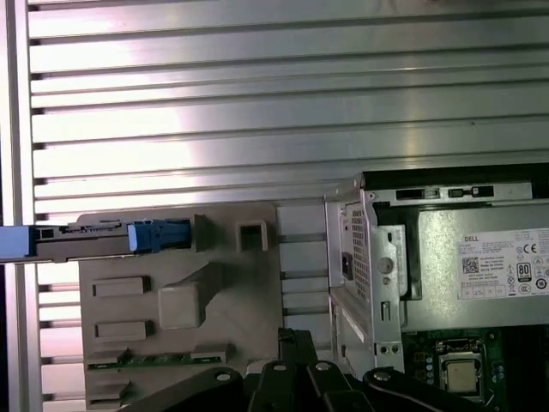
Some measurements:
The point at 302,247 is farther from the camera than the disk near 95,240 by 6 inches.
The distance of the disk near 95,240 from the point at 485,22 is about 18 inches.
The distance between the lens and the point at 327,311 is 15 inches.
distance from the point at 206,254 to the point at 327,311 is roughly 6 inches
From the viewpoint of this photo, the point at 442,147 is 15 inches away.
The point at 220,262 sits 14 inches from the camera.
